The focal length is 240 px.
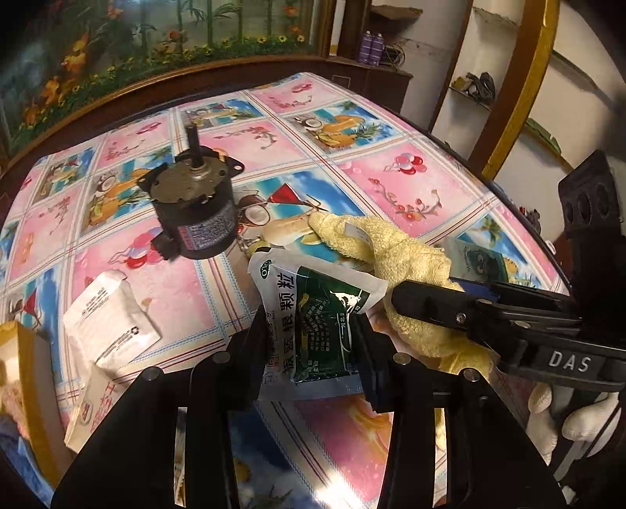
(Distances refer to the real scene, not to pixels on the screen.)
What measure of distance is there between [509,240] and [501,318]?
8.13 inches

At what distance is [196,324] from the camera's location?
0.138 metres

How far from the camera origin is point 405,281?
0.118 m

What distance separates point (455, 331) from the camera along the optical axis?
10.7 centimetres

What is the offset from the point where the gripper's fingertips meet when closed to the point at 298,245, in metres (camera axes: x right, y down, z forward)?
(-0.009, -0.043, 0.054)

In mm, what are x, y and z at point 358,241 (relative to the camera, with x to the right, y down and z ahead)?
(34, -10, 163)

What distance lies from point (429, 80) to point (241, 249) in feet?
5.271

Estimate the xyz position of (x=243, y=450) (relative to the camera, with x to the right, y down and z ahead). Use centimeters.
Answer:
(-3.7, 10.8, 9.7)

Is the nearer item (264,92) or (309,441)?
(309,441)

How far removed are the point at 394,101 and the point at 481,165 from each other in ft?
2.304

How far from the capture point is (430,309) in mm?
106

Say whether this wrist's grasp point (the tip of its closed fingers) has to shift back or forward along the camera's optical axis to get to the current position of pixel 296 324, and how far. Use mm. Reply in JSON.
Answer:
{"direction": "back", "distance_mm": 28}

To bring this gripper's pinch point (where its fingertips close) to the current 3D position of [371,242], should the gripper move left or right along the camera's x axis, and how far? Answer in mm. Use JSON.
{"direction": "right", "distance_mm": 39}

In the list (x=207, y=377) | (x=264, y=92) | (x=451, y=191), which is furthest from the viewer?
(x=264, y=92)

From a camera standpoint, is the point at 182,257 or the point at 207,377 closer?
the point at 207,377

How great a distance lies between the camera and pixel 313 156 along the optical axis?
10.41 inches

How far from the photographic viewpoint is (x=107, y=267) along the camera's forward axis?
15.0 centimetres

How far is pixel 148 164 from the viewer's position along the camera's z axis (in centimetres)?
23.7

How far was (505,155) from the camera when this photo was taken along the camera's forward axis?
0.817 meters

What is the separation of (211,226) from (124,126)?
41.3 cm

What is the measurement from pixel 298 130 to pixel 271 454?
35.1 centimetres

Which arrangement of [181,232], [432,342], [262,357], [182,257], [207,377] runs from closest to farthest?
[207,377]
[262,357]
[432,342]
[181,232]
[182,257]

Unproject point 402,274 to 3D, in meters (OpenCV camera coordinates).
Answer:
(0.052, 0.010, 0.127)

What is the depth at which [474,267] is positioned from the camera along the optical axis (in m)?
0.167

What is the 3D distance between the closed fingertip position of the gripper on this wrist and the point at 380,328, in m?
0.053

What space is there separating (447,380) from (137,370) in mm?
168
